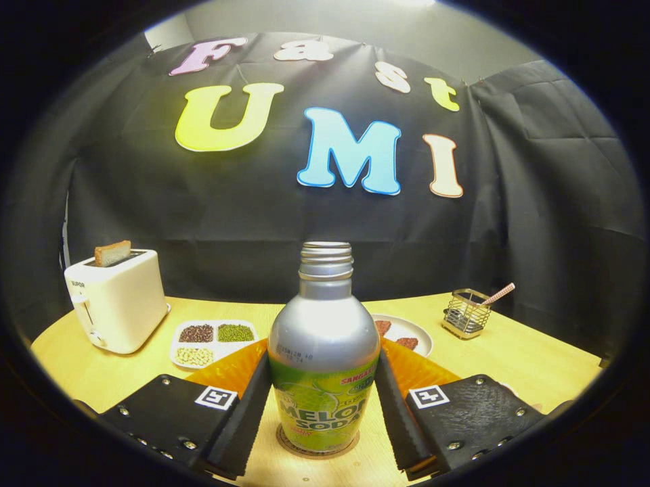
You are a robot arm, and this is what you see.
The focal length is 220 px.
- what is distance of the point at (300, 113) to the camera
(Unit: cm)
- approx. 54.2 cm
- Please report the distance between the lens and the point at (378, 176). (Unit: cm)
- approx. 61.4 cm
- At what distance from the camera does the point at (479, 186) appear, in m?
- approx. 0.744 m
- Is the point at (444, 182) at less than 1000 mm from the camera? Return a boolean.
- true
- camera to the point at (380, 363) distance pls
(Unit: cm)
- approx. 10.4 cm
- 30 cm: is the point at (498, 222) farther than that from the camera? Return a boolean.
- true
